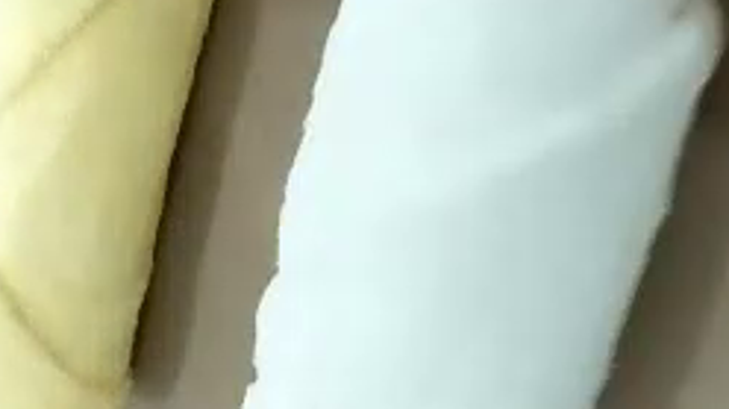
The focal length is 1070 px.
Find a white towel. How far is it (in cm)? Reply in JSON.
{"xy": [471, 307], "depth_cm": 22.2}
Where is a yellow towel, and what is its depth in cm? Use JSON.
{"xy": [80, 186], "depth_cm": 32.6}
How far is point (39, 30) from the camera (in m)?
0.311
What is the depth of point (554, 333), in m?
0.228
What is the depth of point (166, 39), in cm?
32.6
